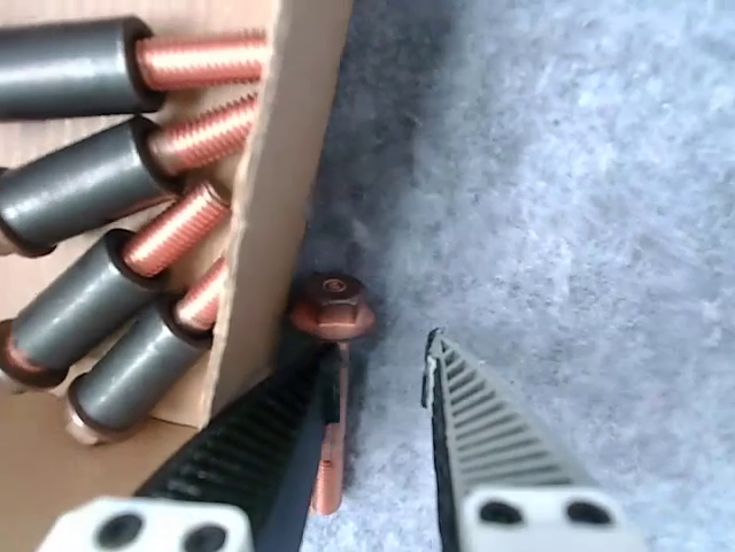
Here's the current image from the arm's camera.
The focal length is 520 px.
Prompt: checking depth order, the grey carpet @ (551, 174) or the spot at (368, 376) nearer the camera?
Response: grey carpet @ (551, 174)

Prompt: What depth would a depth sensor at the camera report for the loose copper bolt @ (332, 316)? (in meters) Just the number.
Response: 0.119

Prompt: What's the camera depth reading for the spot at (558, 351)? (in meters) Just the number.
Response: 0.135

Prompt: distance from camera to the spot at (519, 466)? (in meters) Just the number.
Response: 0.085

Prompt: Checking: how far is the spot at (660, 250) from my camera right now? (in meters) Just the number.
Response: 0.122

